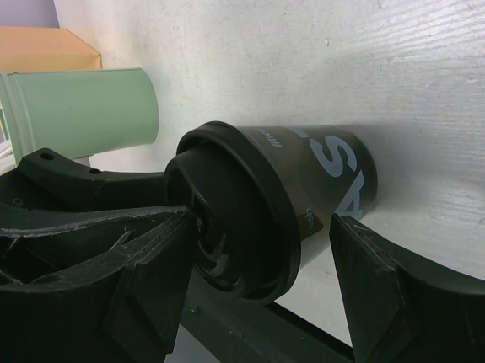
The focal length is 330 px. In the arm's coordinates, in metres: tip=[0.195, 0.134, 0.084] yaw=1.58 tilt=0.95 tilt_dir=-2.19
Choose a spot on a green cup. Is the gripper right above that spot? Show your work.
Green cup: at (76, 114)
Where the gripper would land: (365, 156)
Error right in the image ≈ -0.302 m
Error up in the image ≈ -0.015 m, after correcting for the viewing angle (in raw pixels, the point is above the landing spot)
Image right, in the arm's axes = (cos(yaw), sin(yaw)) = (cos(1.58), sin(1.58)) = (-0.009, 1.000)
Image up, in the arm's axes = (-sin(yaw), cos(yaw)) = (-1.000, -0.009)
Move = error right × image right + error up × image up = -0.302 × (-0.009, 1.000) + (-0.015) × (-1.000, -0.009) = (0.018, -0.302) m
New position = tip + move = (0.195, 0.134) + (0.018, -0.302) = (0.213, -0.168) m
Length of the move = √(0.018² + (-0.302)²) = 0.303 m
Lined up (within 0.02 m)? 0.303 ≥ 0.02, so no
